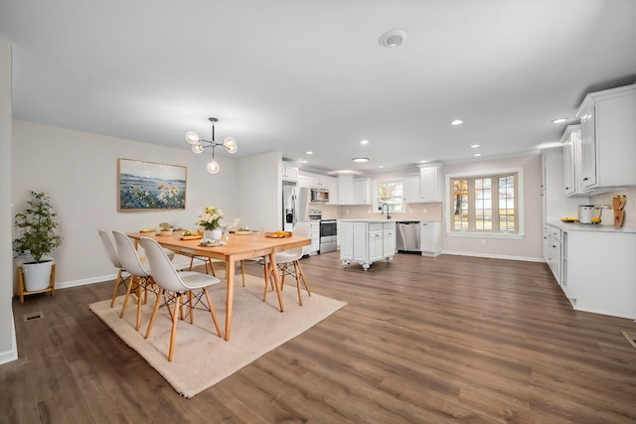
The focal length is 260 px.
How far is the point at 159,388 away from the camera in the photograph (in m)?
1.66

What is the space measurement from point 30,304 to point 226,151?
368cm

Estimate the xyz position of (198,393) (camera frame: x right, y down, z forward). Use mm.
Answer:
(-741, 1125, 1611)

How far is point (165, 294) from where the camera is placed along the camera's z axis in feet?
11.1

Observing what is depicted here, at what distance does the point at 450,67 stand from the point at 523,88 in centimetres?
104

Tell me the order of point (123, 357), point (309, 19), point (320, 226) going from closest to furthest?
point (309, 19)
point (123, 357)
point (320, 226)

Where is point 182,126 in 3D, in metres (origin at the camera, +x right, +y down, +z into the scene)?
(-1.98, -1.25, 3.79)

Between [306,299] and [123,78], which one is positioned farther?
[306,299]

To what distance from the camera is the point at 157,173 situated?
484 cm

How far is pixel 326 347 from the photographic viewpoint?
2.17 m

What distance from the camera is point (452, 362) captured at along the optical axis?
1.92m

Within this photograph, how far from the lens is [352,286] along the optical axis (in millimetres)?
3867

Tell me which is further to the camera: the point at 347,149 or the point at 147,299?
the point at 347,149

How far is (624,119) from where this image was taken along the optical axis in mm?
2574

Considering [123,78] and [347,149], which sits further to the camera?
[347,149]

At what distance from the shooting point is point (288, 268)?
4.90 m

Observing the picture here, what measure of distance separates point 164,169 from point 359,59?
430 cm

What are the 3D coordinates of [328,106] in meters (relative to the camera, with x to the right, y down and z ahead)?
(0.12, -1.26, 3.11)

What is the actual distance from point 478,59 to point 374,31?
986 mm

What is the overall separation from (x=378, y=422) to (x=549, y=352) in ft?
5.40

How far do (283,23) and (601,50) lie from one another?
8.07ft

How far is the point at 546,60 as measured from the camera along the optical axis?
216cm

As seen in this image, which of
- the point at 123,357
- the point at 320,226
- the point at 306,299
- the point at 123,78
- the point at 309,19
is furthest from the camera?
the point at 320,226
